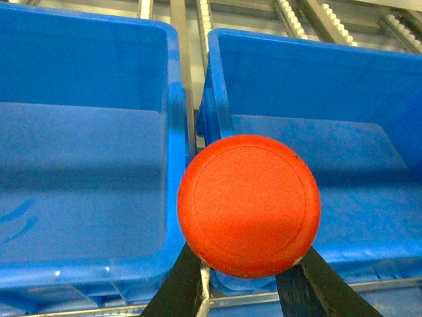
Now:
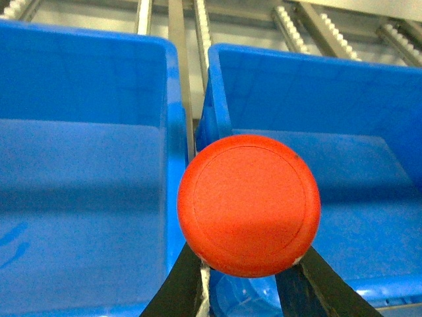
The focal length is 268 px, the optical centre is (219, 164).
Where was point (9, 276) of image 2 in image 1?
[19, 247]
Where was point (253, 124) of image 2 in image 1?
[252, 110]
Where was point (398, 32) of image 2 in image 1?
[400, 23]
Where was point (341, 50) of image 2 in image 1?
[341, 39]
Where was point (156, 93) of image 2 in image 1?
[158, 77]
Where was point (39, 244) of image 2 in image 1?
[47, 219]
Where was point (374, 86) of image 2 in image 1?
[371, 72]
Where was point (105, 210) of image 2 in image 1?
[108, 189]
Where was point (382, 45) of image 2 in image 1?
[383, 36]
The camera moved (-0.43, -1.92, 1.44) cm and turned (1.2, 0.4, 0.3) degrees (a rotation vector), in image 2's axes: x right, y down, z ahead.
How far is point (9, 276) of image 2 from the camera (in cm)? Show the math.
Match in image 1: (19, 247)
Lens distortion: small
Without the rotation = (19, 247) rotated by (-1.2, -0.4, -0.3) degrees = (15, 255)
Parallax in y = 255 - 276 = -21 px
Pixels from centre = 255 - 164 = 91 px
Depth = (focal length × move down - pixels from centre × move ahead) / parallax = (268 × (-1.92) - 91 × 1.44) / (-21) = (-514.56 - 131.04) / (-21) = -645.6 / (-21) = 30.7 cm
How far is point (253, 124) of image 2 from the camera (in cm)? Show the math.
Match in image 1: (252, 110)
Lens distortion: small
Without the rotation = (252, 110) rotated by (-1.2, -0.4, -0.3) degrees = (250, 116)
Parallax in y = 116 - 124 = -8 px, too small to triangulate
Depth ≈ 49.0 cm
